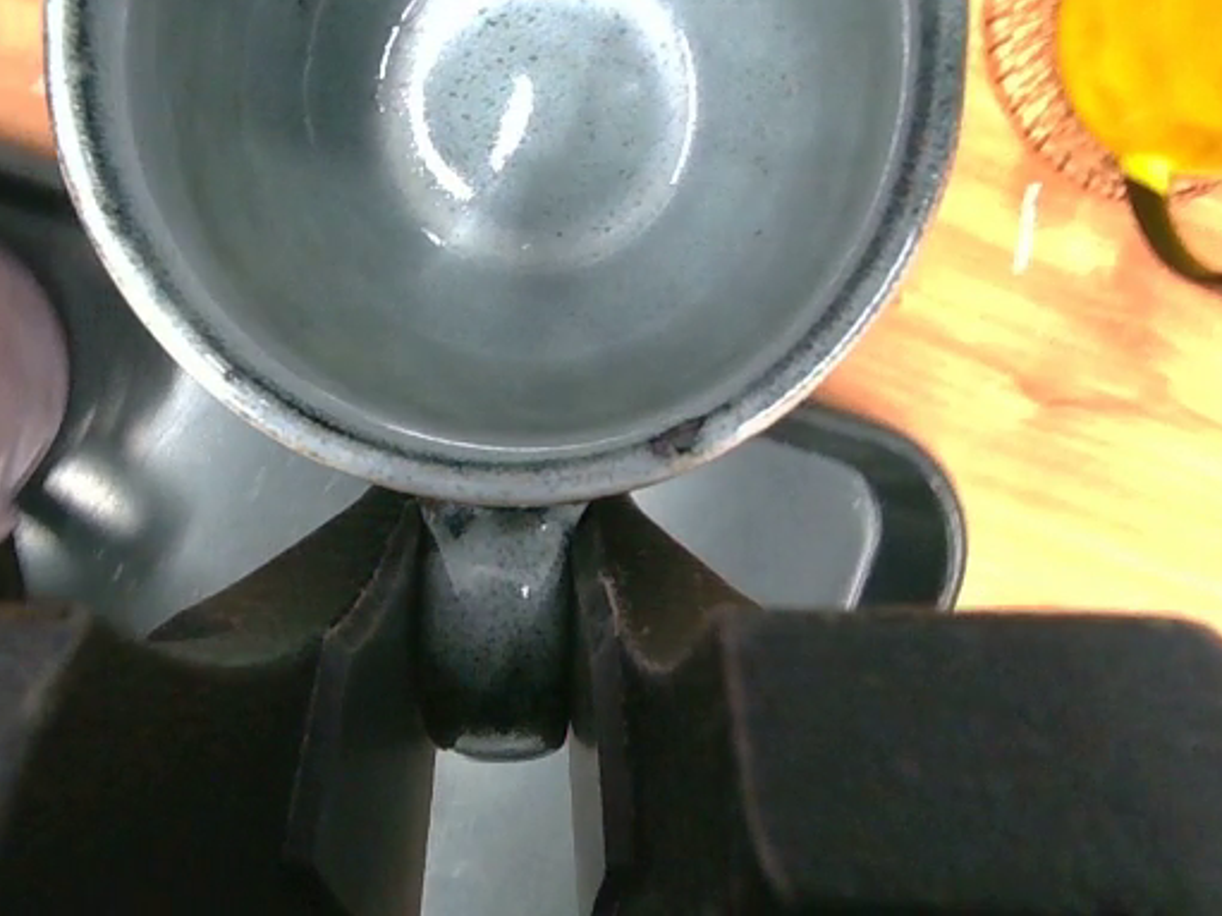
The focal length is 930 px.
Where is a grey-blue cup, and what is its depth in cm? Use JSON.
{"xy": [503, 108], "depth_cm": 12.6}
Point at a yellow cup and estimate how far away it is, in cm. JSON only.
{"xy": [1189, 5], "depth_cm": 20.8}
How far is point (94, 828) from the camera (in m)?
0.03
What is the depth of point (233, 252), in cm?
10.0
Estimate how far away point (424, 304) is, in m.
0.12
